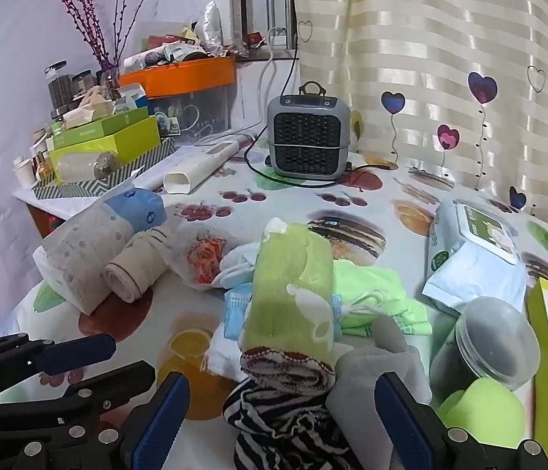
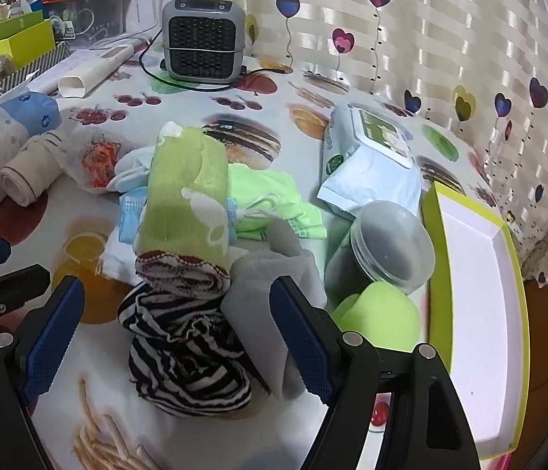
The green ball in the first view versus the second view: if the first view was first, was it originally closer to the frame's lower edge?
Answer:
yes
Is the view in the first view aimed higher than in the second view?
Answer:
yes
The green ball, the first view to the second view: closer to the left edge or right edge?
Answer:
left edge
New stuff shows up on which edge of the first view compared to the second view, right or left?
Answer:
left
